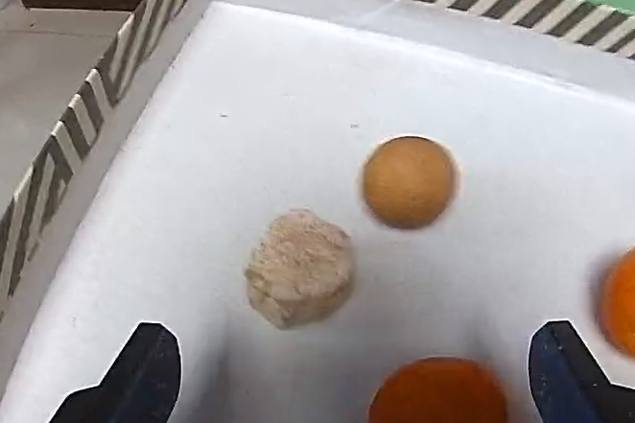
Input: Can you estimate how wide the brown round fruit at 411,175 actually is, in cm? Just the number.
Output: 2.7
